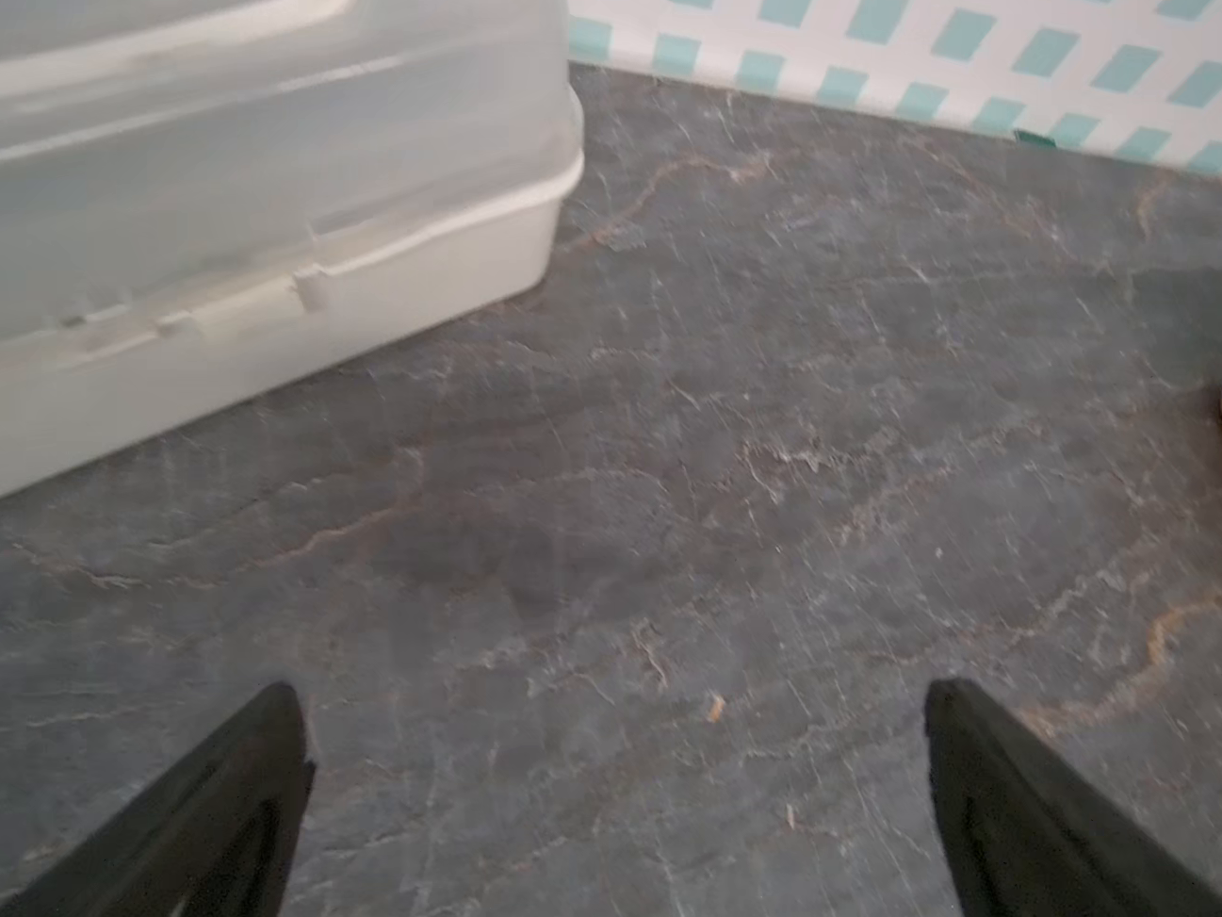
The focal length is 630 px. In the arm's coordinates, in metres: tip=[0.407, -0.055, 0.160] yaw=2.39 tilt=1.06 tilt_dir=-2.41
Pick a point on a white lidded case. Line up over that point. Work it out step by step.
White lidded case: at (85, 161)
Where the gripper would land: (544, 773)
Error right in the picture ≈ -0.128 m
Error up in the picture ≈ 0.115 m
Picture right, in the arm's axes = (cos(yaw), sin(yaw)) = (cos(2.39), sin(2.39)) = (-0.731, 0.683)
Picture up, in the arm's axes = (-sin(yaw), cos(yaw)) = (-0.683, -0.731)
Move = error right × picture right + error up × picture up = -0.128 × (-0.731, 0.683) + 0.115 × (-0.683, -0.731) = (0.015, -0.171) m
Target = tip + move = (0.407, -0.055) + (0.015, -0.171) = (0.422, -0.226) m
Distance to move = √(0.015² + (-0.171)²) = 0.172 m
Already lined up (within 0.02 m)? 0.172 ≥ 0.02, so no
